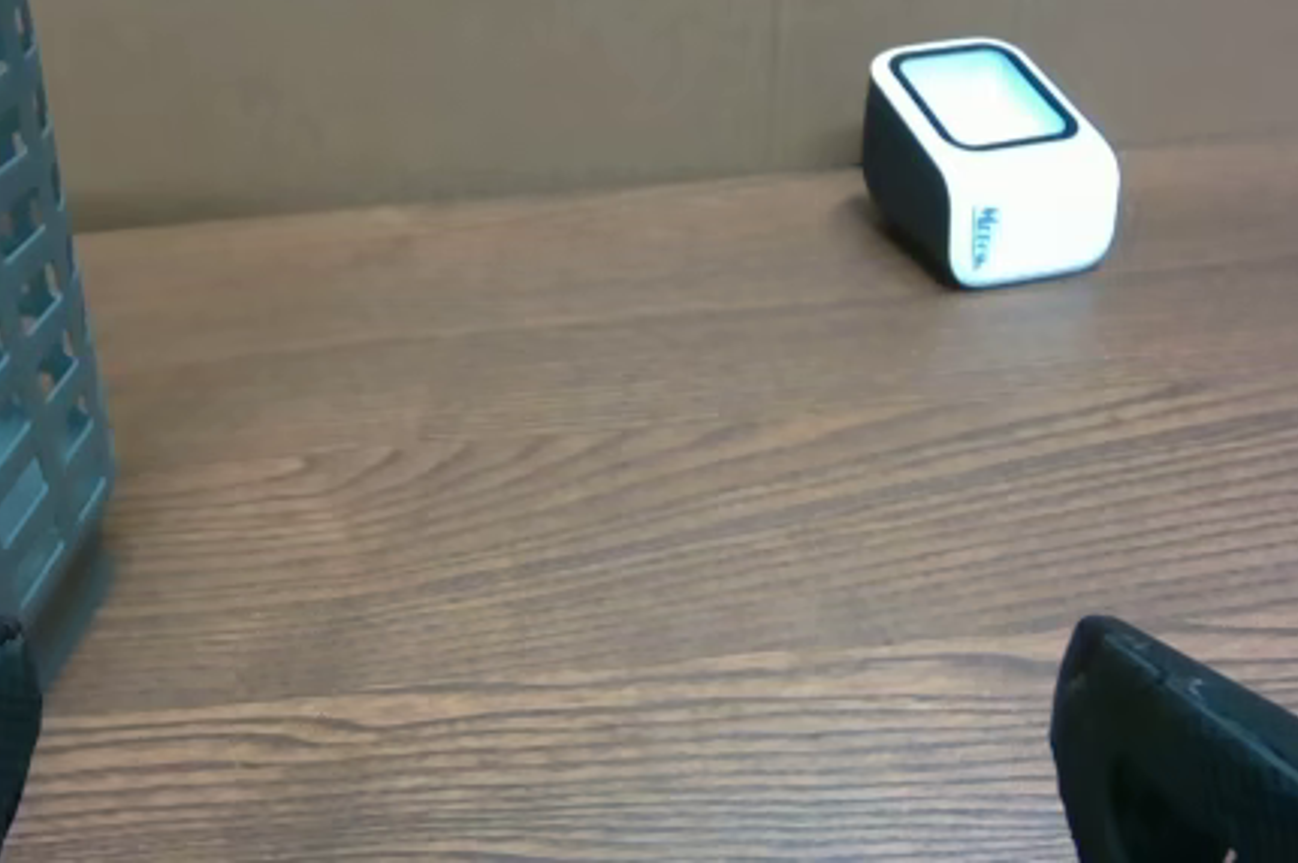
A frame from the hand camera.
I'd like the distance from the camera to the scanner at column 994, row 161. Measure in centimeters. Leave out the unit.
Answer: 46.5
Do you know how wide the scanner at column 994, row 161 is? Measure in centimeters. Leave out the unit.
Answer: 12.8
